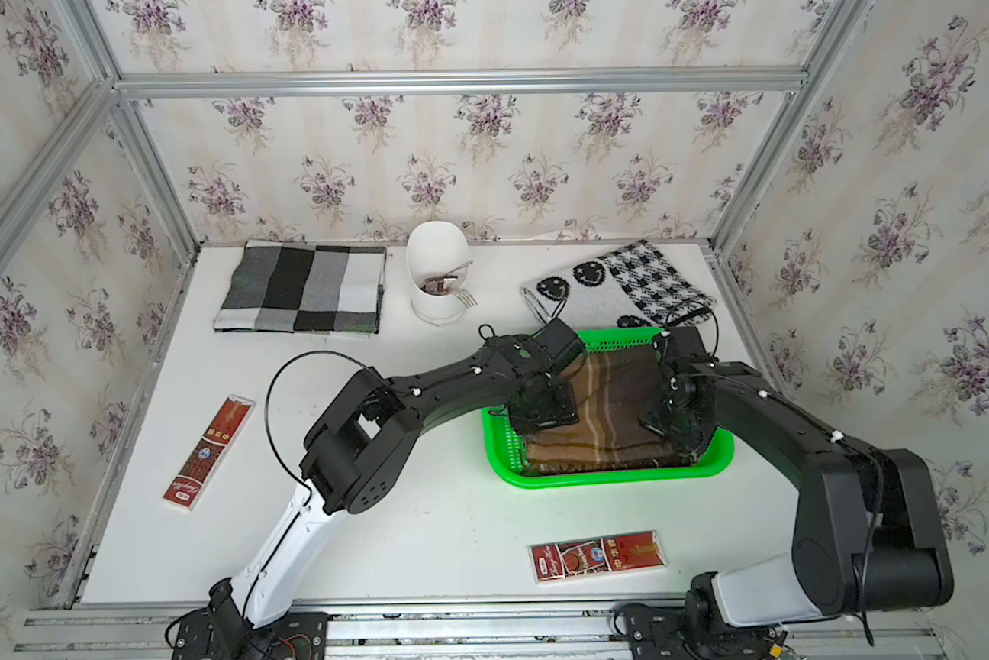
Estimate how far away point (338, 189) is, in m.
1.167
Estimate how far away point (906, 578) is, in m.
0.439
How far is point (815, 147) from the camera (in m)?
0.986
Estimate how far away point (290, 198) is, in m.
1.181
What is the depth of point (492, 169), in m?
1.147
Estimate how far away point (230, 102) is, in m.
1.014
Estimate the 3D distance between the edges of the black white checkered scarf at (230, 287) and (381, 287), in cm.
30.7
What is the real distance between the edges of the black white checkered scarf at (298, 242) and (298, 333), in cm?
23.1
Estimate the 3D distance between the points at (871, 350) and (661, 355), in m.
0.381
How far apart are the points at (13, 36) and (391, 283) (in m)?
0.711
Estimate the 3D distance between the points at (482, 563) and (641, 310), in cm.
54.5
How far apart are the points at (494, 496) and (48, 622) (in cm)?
65.3
